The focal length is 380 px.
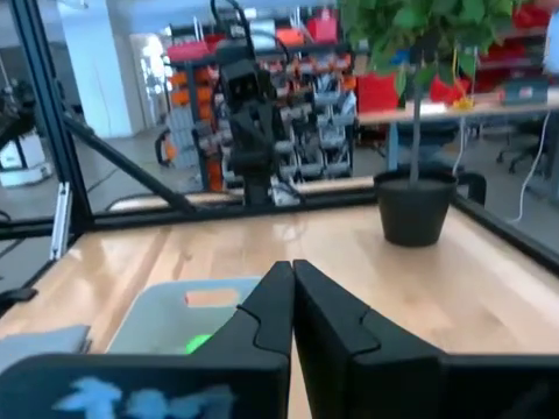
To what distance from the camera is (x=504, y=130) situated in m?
3.97

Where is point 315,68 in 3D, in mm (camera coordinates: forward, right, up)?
(2275, 209, 847)

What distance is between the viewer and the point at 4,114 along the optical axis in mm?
775

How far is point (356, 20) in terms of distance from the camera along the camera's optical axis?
1.536 feet

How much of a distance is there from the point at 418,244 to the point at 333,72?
6.257 feet

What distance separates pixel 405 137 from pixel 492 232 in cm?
256.9

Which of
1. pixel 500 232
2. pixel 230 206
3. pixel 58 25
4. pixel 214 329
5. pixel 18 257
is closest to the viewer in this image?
pixel 214 329

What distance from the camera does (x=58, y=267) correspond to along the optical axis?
0.60 m

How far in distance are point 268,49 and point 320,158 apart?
0.74 meters

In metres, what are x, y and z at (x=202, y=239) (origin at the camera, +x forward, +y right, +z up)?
(0.669, -0.140, -0.053)

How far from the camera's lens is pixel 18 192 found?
3455 mm

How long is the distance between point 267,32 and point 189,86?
26.89 inches

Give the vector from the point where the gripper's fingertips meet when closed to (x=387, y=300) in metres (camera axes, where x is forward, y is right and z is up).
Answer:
(0.354, 0.126, -0.092)

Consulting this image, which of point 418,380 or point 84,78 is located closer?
point 418,380

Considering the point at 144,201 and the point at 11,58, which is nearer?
the point at 144,201

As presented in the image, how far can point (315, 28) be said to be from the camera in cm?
227.8

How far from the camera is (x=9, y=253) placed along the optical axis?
2653 millimetres

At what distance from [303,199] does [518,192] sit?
2.79 metres

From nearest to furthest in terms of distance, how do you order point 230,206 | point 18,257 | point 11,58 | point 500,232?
point 500,232, point 230,206, point 18,257, point 11,58

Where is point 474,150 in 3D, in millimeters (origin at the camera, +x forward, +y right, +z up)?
(3883, 1937, 587)

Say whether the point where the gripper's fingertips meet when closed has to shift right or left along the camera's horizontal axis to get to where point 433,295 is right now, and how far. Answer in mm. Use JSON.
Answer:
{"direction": "right", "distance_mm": 183}

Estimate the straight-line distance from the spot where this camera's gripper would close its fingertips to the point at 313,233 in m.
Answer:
0.56

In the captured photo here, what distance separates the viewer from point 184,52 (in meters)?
2.59

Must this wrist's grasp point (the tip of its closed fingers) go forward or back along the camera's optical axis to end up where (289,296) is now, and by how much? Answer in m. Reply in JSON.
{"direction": "back", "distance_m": 0.030}

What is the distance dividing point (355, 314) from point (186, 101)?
9.620 ft

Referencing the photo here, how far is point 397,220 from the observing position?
1.887ft

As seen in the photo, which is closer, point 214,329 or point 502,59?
point 214,329
